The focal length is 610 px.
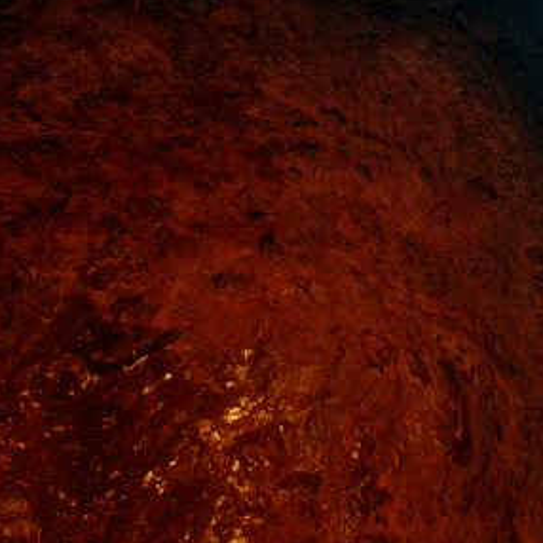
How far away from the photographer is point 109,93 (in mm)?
2571

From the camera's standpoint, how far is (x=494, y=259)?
348cm

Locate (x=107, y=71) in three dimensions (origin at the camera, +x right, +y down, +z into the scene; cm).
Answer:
(-71, -89, 264)

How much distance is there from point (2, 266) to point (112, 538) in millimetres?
830

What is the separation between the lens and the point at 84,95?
2.51 meters

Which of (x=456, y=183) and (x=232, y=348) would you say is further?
(x=456, y=183)

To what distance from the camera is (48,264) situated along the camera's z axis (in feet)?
6.75

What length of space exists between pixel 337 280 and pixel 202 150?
78 centimetres

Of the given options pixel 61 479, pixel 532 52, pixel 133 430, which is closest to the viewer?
pixel 61 479

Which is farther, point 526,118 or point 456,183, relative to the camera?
point 526,118

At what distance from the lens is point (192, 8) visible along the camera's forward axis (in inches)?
122

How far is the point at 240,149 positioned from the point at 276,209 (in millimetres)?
353

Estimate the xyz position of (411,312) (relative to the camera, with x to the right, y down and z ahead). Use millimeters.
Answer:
(618, 161, 2687)

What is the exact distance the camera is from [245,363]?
2.10 m

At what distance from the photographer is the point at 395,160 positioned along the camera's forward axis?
3520 mm

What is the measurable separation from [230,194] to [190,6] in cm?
128

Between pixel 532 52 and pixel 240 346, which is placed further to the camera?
pixel 532 52

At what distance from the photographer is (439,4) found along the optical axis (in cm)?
476

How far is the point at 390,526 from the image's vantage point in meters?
2.02

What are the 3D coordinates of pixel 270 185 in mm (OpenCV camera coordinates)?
(2, -391, 2652)

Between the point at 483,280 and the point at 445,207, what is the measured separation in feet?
1.57

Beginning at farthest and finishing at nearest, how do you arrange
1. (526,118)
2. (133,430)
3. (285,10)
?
(526,118), (285,10), (133,430)

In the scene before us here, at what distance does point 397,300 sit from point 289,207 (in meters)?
0.62
